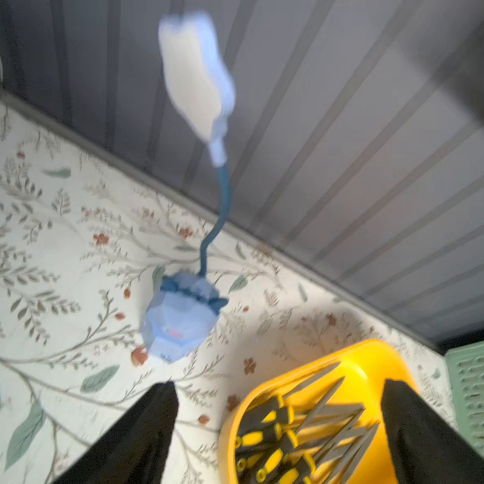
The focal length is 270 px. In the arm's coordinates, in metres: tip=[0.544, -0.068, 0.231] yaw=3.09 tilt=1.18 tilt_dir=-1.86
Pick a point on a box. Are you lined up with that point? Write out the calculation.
Box: at (371, 356)
Spot straight below the gripper: (161, 435)
Gap right in the picture ≈ 0.228 m
Gap up in the picture ≈ 0.081 m
Picture right, in the arm's axes = (cos(yaw), sin(yaw)) = (cos(3.09), sin(3.09)) = (-0.999, 0.052)
Picture up, in the arm's axes = (-sin(yaw), cos(yaw)) = (-0.052, -0.999)
Move = gap right · picture right + gap up · picture up = 0.228 · (-0.999, 0.052) + 0.081 · (-0.052, -0.999) = (-0.232, -0.069) m
Target = tip + move = (0.544, -0.068) + (-0.232, -0.069) = (0.312, -0.137) m
Distance to move = √((-0.232)² + (-0.069)²) = 0.242 m
Lined up (within 0.02 m)? 0.242 ≥ 0.02, so no
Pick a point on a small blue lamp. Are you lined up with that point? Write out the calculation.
Small blue lamp: at (177, 323)
Spot straight below the gripper: (161, 435)
Gap right in the picture ≈ -0.019 m (measured parallel to the ground, though from here the point appears right of the landing spot)
Gap up in the picture ≈ 0.063 m
Picture right, in the arm's axes = (cos(yaw), sin(yaw)) = (cos(3.09), sin(3.09)) = (-0.999, 0.052)
Picture up, in the arm's axes = (-sin(yaw), cos(yaw)) = (-0.052, -0.999)
Move = gap right · picture right + gap up · picture up = -0.019 · (-0.999, 0.052) + 0.063 · (-0.052, -0.999) = (0.016, -0.064) m
Target = tip + move = (0.544, -0.068) + (0.016, -0.064) = (0.560, -0.132) m
Distance to move = √(0.016² + (-0.064)²) = 0.066 m
Lined up (within 0.02 m)? 0.066 ≥ 0.02, so no
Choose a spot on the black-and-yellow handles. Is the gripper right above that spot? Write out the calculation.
Black-and-yellow handles: at (266, 440)
Spot straight below the gripper: (161, 435)
Gap right in the picture ≈ 0.099 m
Gap up in the picture ≈ -0.002 m
Picture right, in the arm's axes = (cos(yaw), sin(yaw)) = (cos(3.09), sin(3.09)) = (-0.999, 0.052)
Picture up, in the arm's axes = (-sin(yaw), cos(yaw)) = (-0.052, -0.999)
Move = gap right · picture right + gap up · picture up = 0.099 · (-0.999, 0.052) + (-0.002) · (-0.052, -0.999) = (-0.099, 0.007) m
Target = tip + move = (0.544, -0.068) + (-0.099, 0.007) = (0.445, -0.061) m
Distance to move = √((-0.099)² + 0.007²) = 0.099 m
Lined up (within 0.02 m)? 0.099 ≥ 0.02, so no
